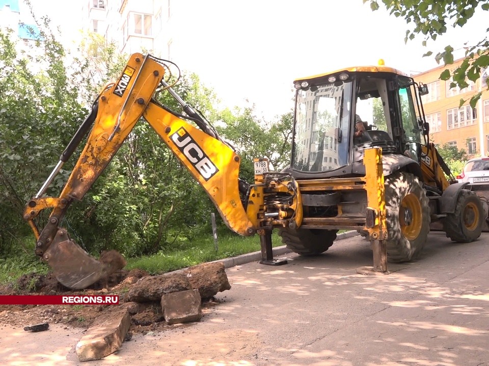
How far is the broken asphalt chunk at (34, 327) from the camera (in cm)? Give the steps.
Edge pixels: (23, 330), (49, 325)
Actual size ~ 27.0 cm
Apparent size = sqrt((49 - 23)**2 + (330 - 325)**2) = 26 px
Focal length ~ 490 px
Depth = focal length * actual size / apparent size = 490 * 27.0 / 26 = 508.8 cm
